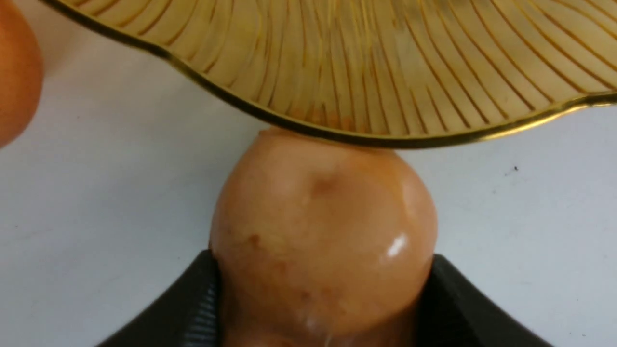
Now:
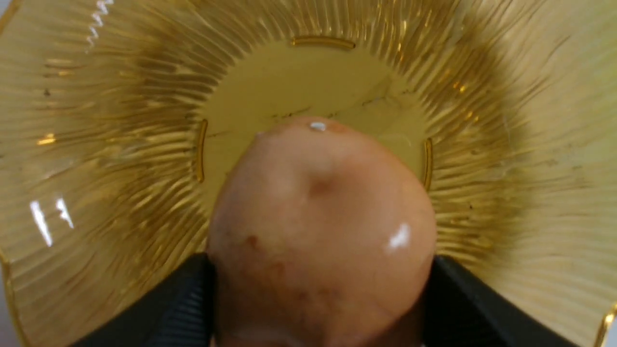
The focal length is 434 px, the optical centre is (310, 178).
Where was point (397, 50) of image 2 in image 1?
out of view
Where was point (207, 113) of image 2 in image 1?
out of view
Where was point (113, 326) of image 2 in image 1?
on the gripper
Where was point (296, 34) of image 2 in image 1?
out of view
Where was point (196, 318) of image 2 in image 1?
on the gripper
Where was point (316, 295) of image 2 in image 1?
moved
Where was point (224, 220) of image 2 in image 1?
on the gripper
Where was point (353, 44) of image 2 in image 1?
out of view
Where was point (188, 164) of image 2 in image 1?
out of view
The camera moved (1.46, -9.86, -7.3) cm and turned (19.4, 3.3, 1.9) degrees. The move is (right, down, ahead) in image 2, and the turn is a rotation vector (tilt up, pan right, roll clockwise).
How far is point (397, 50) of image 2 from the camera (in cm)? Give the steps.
Same point in image 1: out of view, so can't triangulate
Depth by eye ≈ 18.8 cm
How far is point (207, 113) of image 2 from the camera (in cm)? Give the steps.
Same point in image 1: out of view, so can't triangulate
Depth by eye ≈ 19.4 cm
